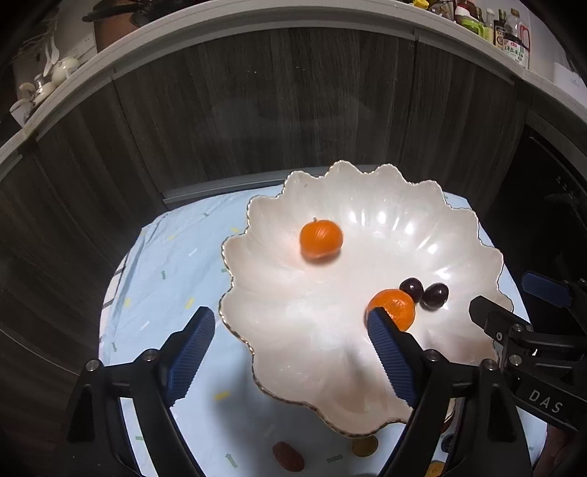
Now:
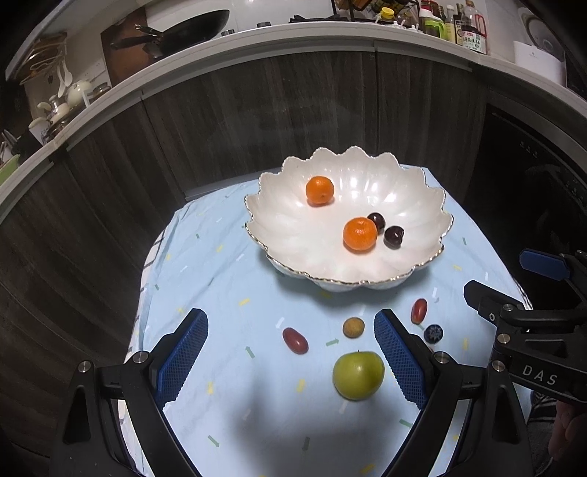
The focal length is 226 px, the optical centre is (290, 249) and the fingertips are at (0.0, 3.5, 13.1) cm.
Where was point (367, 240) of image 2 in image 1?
[406, 320]
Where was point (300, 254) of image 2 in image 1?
[305, 332]
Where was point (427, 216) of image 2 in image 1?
[480, 284]
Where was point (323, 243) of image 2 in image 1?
[338, 314]
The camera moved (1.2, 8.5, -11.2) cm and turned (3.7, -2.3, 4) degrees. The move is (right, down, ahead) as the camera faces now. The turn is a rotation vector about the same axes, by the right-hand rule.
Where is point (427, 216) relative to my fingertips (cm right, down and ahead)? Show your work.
In image 1: (480, 284)
Lens distortion: too large to triangulate
Depth ≈ 28.5 cm
Right of the camera ≈ 20.2 cm
Down from the camera ≈ -4.8 cm
Offset = (right, down, depth) - fingertips = (20.2, -4.8, 28.5) - (0.0, 3.5, 13.1) = (20.2, -8.3, 15.4) cm
Would closing now pinch that exact spot? no
